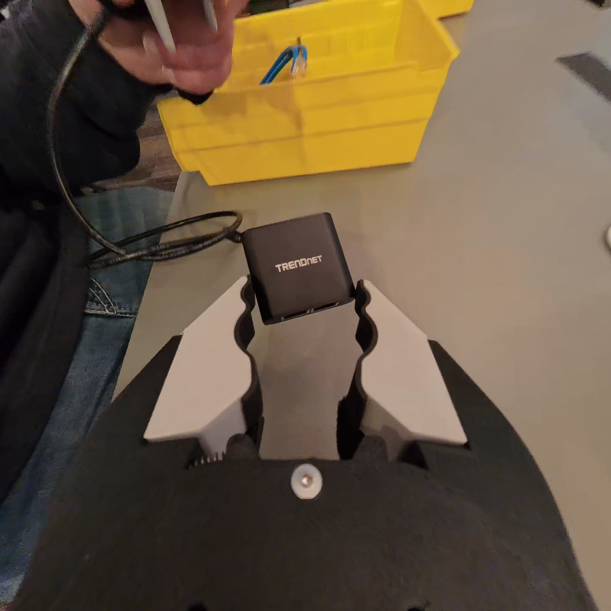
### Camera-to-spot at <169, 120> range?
About 10.4 in.

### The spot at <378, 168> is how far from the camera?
About 12.8 in.

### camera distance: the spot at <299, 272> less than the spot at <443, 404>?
No.

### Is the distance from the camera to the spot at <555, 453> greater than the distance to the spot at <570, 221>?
No.

